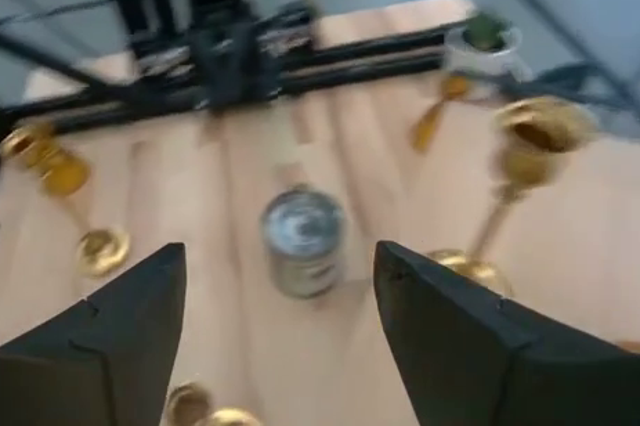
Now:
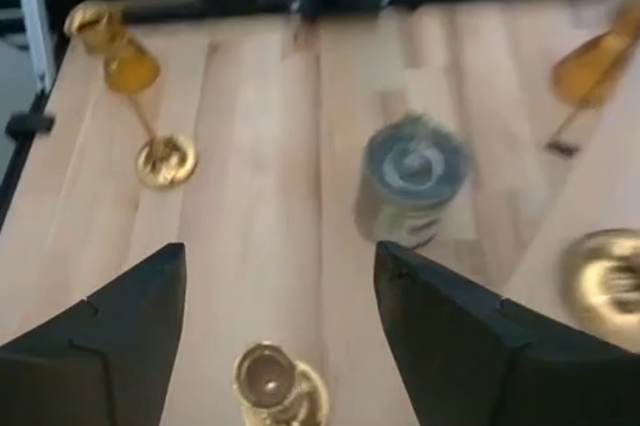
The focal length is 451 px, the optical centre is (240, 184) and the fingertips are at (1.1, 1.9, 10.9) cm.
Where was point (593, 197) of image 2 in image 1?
[424, 221]
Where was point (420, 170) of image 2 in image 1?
[310, 228]
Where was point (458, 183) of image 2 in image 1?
[340, 233]
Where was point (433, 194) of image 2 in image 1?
[321, 245]
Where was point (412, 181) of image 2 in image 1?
[303, 237]
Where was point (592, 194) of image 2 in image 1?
[423, 218]
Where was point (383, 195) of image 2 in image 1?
[282, 252]
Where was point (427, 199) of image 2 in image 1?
[318, 251]
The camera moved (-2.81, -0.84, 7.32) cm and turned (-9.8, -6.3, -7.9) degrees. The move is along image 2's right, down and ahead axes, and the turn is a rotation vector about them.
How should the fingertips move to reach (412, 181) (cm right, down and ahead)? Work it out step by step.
Same point in image 1: (303, 237)
Lens distortion: small
Corrected for the turn = (303, 237) rotated by (9.8, 6.3, 7.9) degrees = (351, 172)
Disparity in x = 351 - 412 = -61 px
Pixels from centre = 351 - 240 = 111 px
Depth = (focal length * move right - pixels from centre * move ahead) / disparity = (451 * (-2.81) - 111 * 7.32) / (-61) = (-1267.31 - 812.52) / (-61) = -2079.83 / (-61) = 34.1 cm
Right of the camera = (x - centre x) * depth / focal length = (412 - 240) * 34.1 / 451 = 13.0 cm
Down from the camera = (y - centre y) * depth / focal length = (181 - 184) * 34.1 / 451 = -0.2 cm
Offset = (right, down, depth) - fingertips = (13.0, -0.2, 34.1) - (1.1, 1.9, 10.9) = (11.9, -2.1, 23.2) cm
Would closing now pinch that exact spot? no
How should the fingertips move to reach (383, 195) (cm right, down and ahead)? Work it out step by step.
Same point in image 1: (282, 252)
Lens distortion: small
Corrected for the turn = (282, 252) rotated by (9.8, 6.3, 7.9) degrees = (327, 184)
Disparity in x = 327 - 383 = -56 px
Pixels from centre = 327 - 240 = 87 px
Depth = (focal length * move right - pixels from centre * move ahead) / disparity = (451 * (-2.81) - 87 * 7.32) / (-56) = (-1267.31 - 636.84) / (-56) = -1904.15 / (-56) = 34.0 cm
Right of the camera = (x - centre x) * depth / focal length = (383 - 240) * 34.0 / 451 = 10.8 cm
Down from the camera = (y - centre y) * depth / focal length = (195 - 184) * 34.0 / 451 = 0.8 cm
Offset = (right, down, depth) - fingertips = (10.8, 0.8, 34.0) - (1.1, 1.9, 10.9) = (9.7, -1.1, 23.1) cm
Would closing now pinch that exact spot? no
